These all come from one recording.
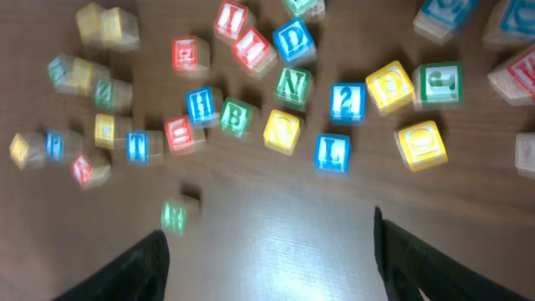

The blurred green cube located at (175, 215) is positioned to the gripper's left.
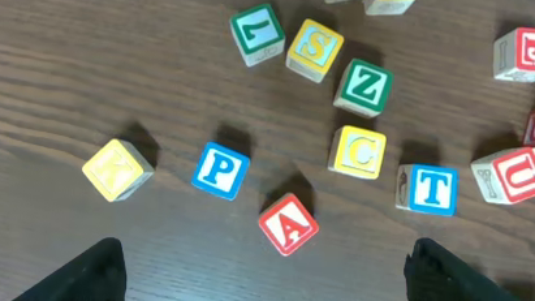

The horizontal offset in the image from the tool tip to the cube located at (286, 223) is 0.6 inches to the right.
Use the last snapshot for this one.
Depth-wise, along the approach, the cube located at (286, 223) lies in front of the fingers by 5.6 inches.
